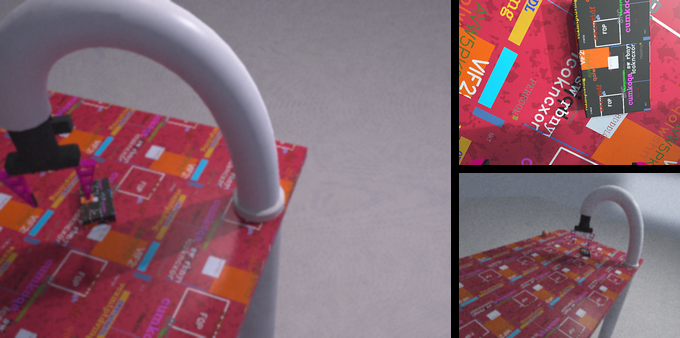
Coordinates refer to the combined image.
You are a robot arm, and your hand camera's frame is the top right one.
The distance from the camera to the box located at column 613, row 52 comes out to 14 centimeters.
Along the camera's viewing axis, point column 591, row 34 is 13 centimeters out.
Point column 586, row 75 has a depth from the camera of 14 centimeters.
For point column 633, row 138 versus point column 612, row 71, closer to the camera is point column 612, row 71.
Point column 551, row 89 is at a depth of 16 centimeters.
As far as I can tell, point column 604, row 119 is 17 centimeters from the camera.
